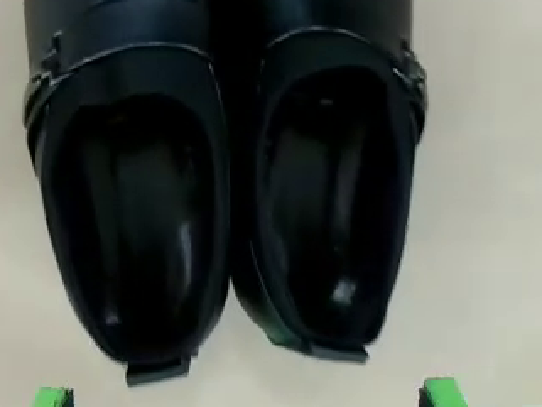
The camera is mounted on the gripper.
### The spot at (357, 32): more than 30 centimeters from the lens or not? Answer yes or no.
No.

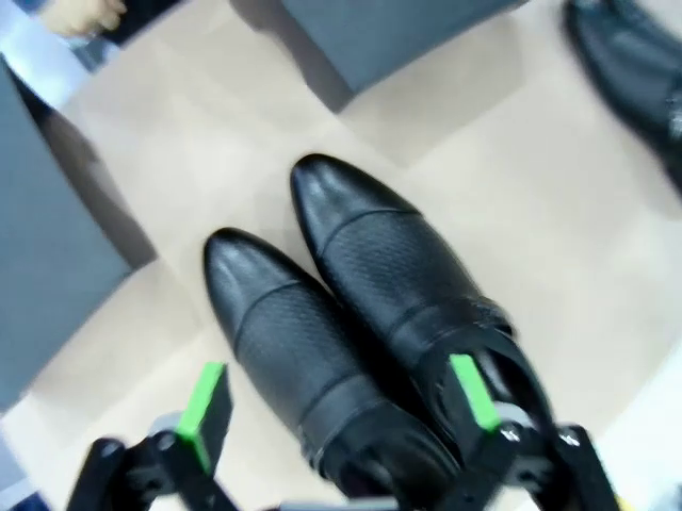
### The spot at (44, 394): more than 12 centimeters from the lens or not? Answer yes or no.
Yes.

